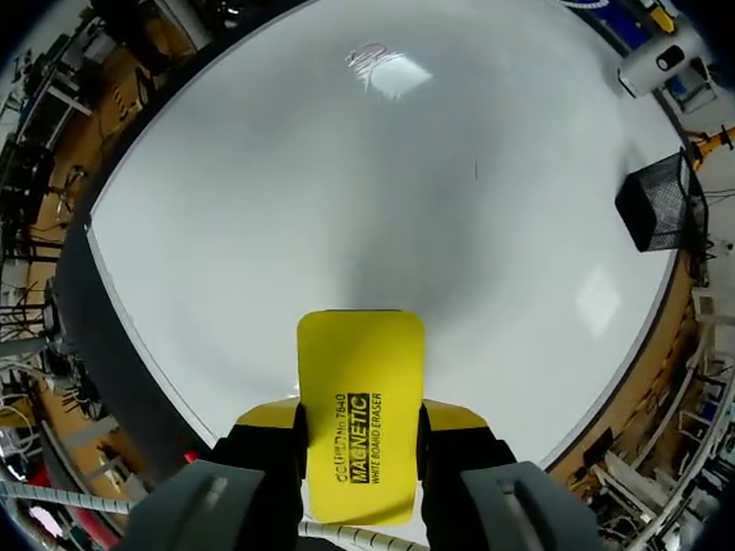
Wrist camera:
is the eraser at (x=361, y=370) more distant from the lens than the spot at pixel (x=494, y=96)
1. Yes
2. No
2
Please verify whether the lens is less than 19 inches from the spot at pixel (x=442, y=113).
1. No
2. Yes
2
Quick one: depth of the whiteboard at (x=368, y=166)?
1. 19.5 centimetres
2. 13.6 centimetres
1
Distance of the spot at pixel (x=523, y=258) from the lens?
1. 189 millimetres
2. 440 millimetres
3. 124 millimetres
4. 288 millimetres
1
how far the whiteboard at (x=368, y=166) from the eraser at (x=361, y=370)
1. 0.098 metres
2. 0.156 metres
2
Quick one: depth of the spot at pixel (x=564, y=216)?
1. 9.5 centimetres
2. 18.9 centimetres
2
